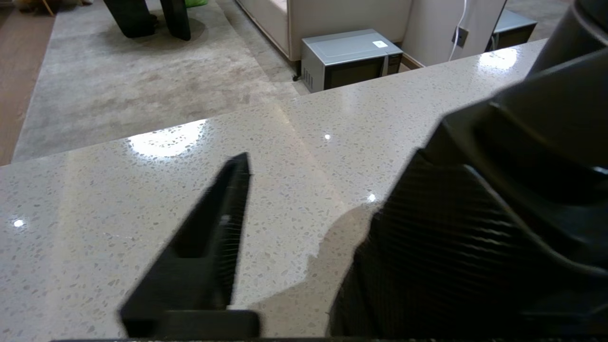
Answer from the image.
nearer item, pixel [147, 83] vs pixel [109, 258]: pixel [109, 258]
pixel [259, 126] compared to pixel [107, 214], nearer: pixel [107, 214]
pixel [261, 211] depth: 250 mm
